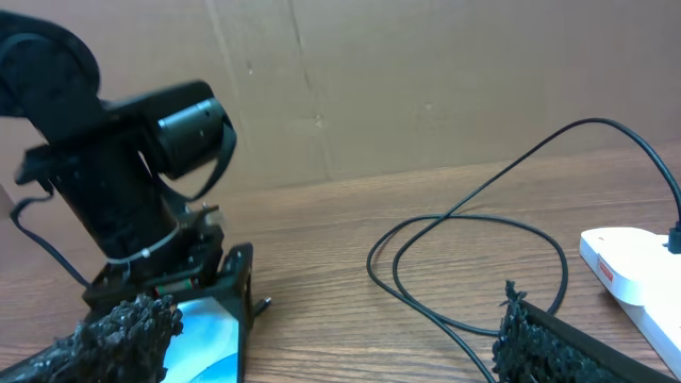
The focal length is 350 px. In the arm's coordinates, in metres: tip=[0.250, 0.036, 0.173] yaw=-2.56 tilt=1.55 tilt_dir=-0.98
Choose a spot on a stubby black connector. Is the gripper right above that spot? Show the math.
Stubby black connector: at (675, 232)
Going straight down, the gripper lands: below the image
Gap right in the image ≈ 0.242 m
Gap up in the image ≈ 0.159 m
Image right, in the arm's axes = (cos(yaw), sin(yaw)) = (cos(-2.56), sin(-2.56)) = (-0.836, -0.549)
Image up, in the arm's axes = (-sin(yaw), cos(yaw)) = (0.549, -0.836)
Move = gap right · image right + gap up · image up = 0.242 · (-0.836, -0.549) + 0.159 · (0.549, -0.836) = (-0.115, -0.266) m
Target = tip + move = (0.250, 0.036) + (-0.115, -0.266) = (0.135, -0.230) m
Length of the move = √((-0.115)² + (-0.266)²) = 0.290 m
Lined up (within 0.02 m)? 0.290 ≥ 0.02, so no
